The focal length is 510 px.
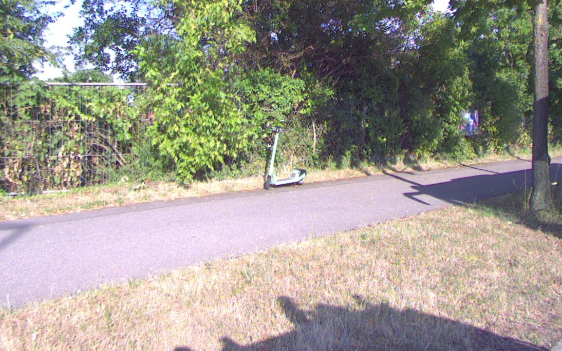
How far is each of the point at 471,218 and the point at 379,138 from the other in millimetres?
6503

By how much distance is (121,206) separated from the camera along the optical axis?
7353 millimetres

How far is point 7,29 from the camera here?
874 centimetres

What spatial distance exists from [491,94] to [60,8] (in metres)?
16.2

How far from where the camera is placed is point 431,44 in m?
14.4

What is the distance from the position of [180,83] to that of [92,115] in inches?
68.8

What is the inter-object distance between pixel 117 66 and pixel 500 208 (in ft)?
30.2

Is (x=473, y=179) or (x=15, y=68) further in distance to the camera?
(x=473, y=179)

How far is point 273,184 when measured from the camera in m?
9.99

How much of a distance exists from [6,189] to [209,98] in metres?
3.97

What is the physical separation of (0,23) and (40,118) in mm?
1839

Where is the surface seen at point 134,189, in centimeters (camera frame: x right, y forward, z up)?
(-239, 827, -22)

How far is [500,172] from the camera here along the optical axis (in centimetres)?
1449

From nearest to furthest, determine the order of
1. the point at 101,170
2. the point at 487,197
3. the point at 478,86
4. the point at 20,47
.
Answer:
the point at 20,47, the point at 101,170, the point at 487,197, the point at 478,86

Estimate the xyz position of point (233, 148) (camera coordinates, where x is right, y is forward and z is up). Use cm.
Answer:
(-86, 926, 49)

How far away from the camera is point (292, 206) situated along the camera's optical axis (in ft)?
26.1

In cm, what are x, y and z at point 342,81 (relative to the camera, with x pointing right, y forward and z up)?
(165, 1362, 242)

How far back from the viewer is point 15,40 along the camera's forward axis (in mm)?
8291

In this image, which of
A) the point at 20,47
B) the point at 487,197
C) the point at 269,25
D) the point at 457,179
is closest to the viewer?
the point at 20,47

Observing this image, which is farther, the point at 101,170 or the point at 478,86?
the point at 478,86

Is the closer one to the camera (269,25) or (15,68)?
(15,68)

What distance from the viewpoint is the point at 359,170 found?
41.5 feet

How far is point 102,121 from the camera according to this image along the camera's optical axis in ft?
29.8
